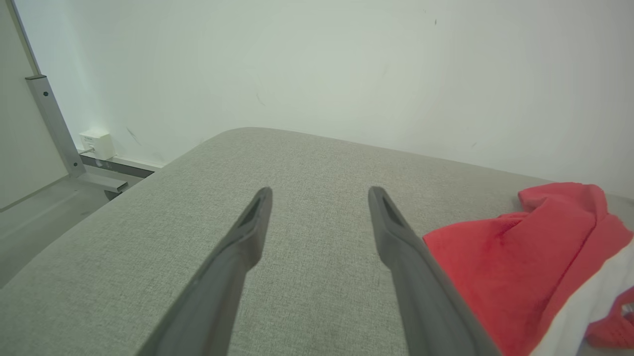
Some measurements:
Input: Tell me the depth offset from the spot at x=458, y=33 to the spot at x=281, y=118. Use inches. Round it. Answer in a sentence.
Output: Seen from the camera, the spot at x=281, y=118 lies further off than the spot at x=458, y=33 by about 6 inches.
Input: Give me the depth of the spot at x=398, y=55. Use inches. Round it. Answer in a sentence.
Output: Measured from the camera, the spot at x=398, y=55 is 22 inches away.
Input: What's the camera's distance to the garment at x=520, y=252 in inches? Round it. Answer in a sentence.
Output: In camera coordinates, the garment at x=520, y=252 has a depth of 9 inches.
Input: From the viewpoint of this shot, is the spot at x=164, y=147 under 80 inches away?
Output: yes
